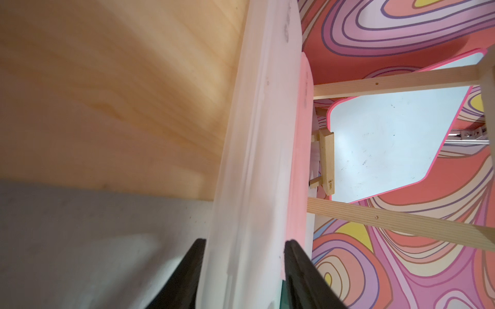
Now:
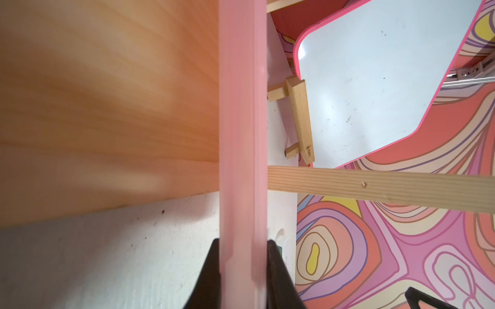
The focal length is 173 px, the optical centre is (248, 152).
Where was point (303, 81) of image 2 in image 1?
[332, 133]
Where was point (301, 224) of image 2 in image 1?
[316, 252]
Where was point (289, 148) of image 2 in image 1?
[312, 180]
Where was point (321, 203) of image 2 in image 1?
[335, 234]
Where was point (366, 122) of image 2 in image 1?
[379, 166]
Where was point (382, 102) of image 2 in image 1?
[393, 152]
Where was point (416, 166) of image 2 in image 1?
[426, 210]
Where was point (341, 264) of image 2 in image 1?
[353, 298]
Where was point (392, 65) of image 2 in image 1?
[400, 126]
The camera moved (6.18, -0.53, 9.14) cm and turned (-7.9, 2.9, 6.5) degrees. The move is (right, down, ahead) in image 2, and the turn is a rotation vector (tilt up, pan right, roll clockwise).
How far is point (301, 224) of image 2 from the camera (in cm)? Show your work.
Same point in image 1: (316, 252)
Lens distortion: small, but non-square pixels can throw off triangulation
Depth by eye ≈ 58.6 cm
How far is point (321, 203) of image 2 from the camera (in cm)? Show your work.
Same point in image 1: (335, 234)
Lens distortion: small
Corrected for the turn = (335, 234) rotated by (7.9, -2.9, -6.5) degrees = (327, 196)
Disparity in y = 196 - 203 = -7 px, too small to triangulate
Depth by eye ≈ 57.0 cm
